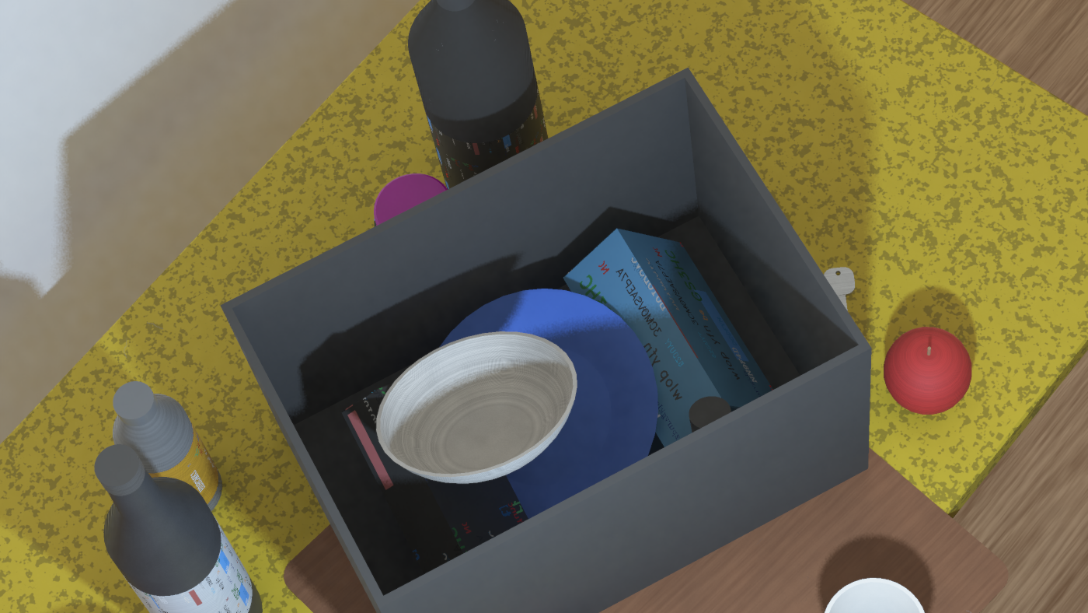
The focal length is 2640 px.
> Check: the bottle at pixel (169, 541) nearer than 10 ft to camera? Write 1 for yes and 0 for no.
1
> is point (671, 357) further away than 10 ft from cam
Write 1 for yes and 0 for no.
0
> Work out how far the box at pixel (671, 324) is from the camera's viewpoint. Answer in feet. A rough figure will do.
6
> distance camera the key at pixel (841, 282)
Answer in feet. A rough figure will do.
7
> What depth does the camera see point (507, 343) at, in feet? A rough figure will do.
6
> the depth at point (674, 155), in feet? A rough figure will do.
7
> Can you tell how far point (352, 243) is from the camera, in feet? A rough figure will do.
6
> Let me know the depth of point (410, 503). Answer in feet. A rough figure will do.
6
